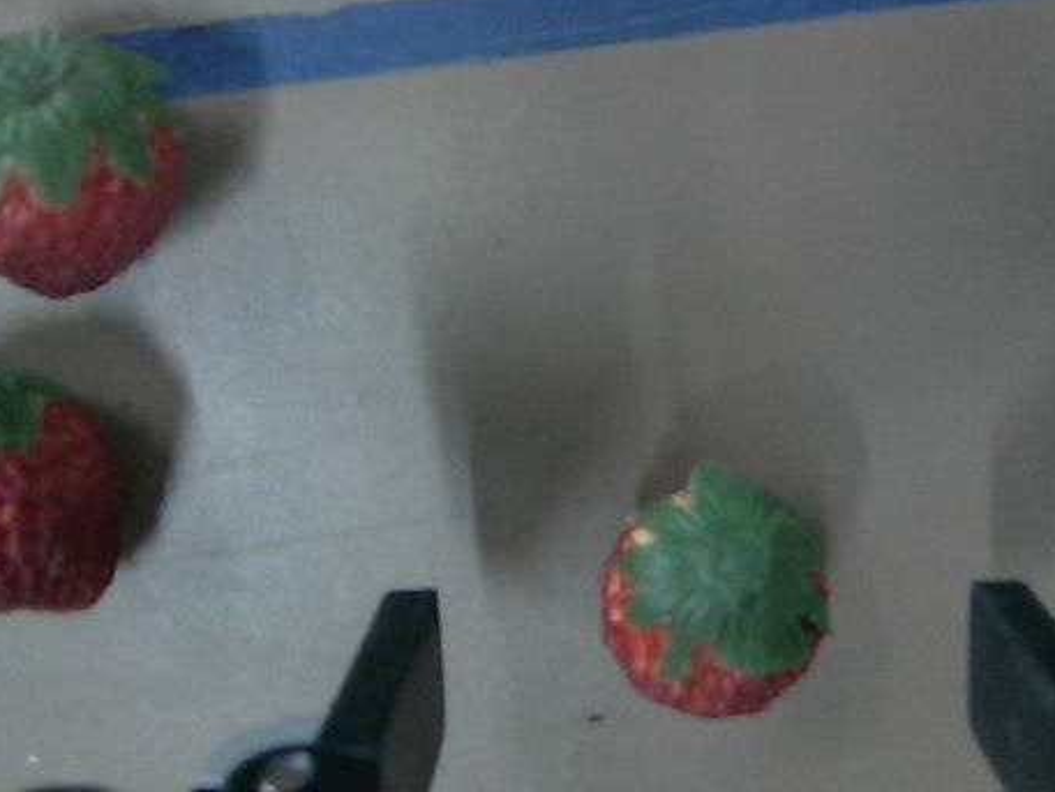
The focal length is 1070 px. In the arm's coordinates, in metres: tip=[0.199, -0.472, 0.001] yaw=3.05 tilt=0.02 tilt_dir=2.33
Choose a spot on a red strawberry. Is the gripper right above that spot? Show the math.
Red strawberry: pixel (40, 144)
Where the gripper would land: (701, 627)
Error right in the image ≈ -0.078 m
Error up in the image ≈ 0.075 m
Image right, in the arm's axes = (cos(yaw), sin(yaw)) = (cos(3.05), sin(3.05)) = (-0.996, 0.091)
Image up, in the arm's axes = (-sin(yaw), cos(yaw)) = (-0.091, -0.996)
Move = error right × image right + error up × image up = -0.078 × (-0.996, 0.091) + 0.075 × (-0.091, -0.996) = (0.071, -0.082) m
New position = tip + move = (0.199, -0.472) + (0.071, -0.082) = (0.270, -0.554) m
Distance to move = √(0.071² + (-0.082)²) = 0.108 m
Lined up (within 0.02 m)? 0.108 ≥ 0.02, so no
